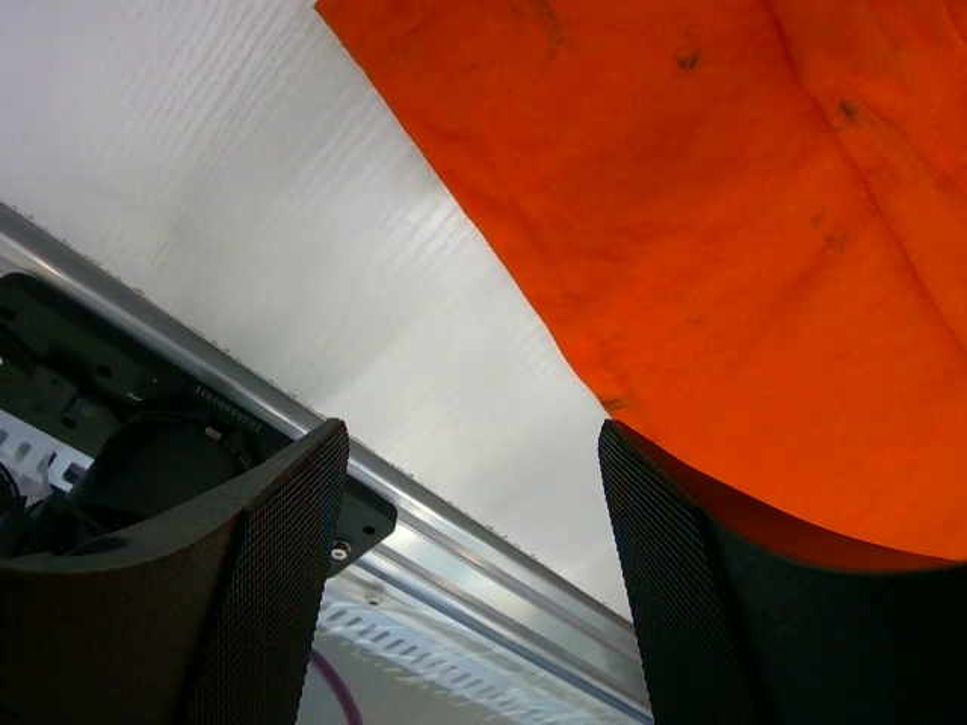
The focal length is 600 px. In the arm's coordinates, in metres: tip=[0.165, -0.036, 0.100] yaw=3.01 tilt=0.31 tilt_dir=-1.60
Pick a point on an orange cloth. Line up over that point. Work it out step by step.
Orange cloth: pixel (716, 188)
Where the gripper would land: (481, 282)
Gap right in the image ≈ 0.080 m
Gap up in the image ≈ 0.039 m
Image right, in the arm's axes = (cos(yaw), sin(yaw)) = (cos(3.01), sin(3.01)) = (-0.991, 0.131)
Image up, in the arm's axes = (-sin(yaw), cos(yaw)) = (-0.131, -0.991)
Move = gap right * image right + gap up * image up = 0.080 * (-0.991, 0.131) + 0.039 * (-0.131, -0.991) = (-0.084, -0.028) m
New position = tip + move = (0.165, -0.036) + (-0.084, -0.028) = (0.081, -0.064) m
Distance to move = sqrt((-0.084)^2 + (-0.028)^2) = 0.089 m
Already lined up (within 0.02 m)? 0.089 >= 0.02, so no
